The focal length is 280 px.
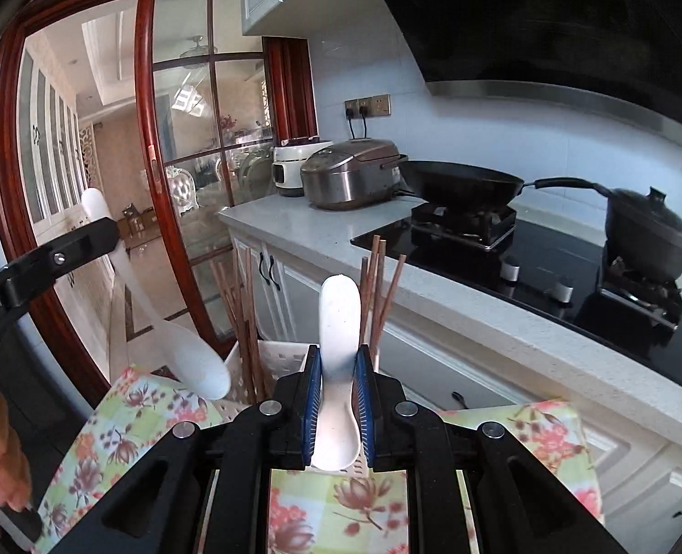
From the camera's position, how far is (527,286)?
1.301 ft

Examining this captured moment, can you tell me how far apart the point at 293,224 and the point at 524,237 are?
2.091 feet

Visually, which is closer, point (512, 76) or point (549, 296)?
point (549, 296)

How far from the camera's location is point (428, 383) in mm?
526

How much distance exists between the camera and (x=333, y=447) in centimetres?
11.5

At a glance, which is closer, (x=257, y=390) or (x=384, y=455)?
(x=384, y=455)

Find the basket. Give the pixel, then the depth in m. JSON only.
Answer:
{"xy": [277, 357], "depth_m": 0.277}

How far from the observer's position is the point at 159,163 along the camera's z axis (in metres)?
0.950

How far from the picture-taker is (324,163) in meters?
0.809

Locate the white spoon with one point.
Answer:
(186, 350)

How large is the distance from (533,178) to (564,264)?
36.2cm

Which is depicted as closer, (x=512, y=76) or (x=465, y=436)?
(x=465, y=436)

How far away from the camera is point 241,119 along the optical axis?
118.5 centimetres

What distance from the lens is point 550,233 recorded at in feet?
1.956

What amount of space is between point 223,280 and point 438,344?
0.378 metres

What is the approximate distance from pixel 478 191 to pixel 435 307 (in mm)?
254

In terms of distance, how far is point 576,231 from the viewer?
1.909ft

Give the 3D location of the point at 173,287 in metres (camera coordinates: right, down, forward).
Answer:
(-1.600, 0.090, 2.333)

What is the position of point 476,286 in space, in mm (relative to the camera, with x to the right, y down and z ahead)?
(221, 15, 419)
